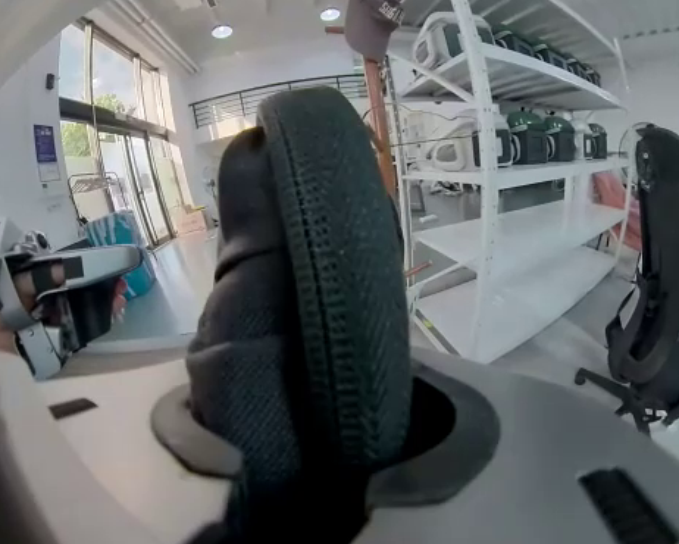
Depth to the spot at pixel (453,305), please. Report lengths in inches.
~56.2in.

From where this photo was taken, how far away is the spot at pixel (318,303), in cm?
~7.2cm.

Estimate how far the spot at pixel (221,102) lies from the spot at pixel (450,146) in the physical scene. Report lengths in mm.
~7244mm.

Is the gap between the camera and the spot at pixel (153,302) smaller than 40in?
Nope.

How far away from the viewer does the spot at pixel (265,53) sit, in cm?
~431.8cm.

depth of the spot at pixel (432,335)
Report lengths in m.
~1.286m.

